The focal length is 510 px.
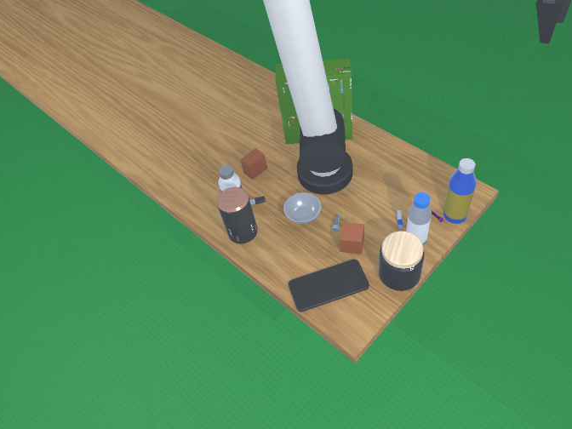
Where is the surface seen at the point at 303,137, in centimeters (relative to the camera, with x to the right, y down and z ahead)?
(3.8, -16.5, 109.4)

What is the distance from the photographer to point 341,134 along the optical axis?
3.585 feet

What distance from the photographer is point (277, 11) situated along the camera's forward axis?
84.7 centimetres

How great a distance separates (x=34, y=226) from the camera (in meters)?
2.15

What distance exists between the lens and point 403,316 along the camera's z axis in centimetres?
170.9

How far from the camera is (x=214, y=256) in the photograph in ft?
6.40

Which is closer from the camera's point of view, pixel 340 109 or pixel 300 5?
pixel 300 5

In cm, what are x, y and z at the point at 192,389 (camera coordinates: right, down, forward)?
(-29.7, 56.0, 164.8)

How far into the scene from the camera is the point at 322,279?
1.03m

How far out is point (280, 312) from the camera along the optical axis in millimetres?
1774

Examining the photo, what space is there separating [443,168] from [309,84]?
0.42 metres

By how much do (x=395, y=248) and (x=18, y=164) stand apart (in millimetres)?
2046

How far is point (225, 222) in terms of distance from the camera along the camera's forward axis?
1.07 metres

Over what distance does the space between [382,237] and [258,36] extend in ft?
6.66

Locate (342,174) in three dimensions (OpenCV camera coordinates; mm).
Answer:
(130, -93, 1164)

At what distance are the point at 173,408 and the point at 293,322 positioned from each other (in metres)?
0.47

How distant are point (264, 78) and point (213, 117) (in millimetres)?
201

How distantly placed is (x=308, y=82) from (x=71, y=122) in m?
0.80

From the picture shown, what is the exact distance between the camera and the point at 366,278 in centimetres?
102.3
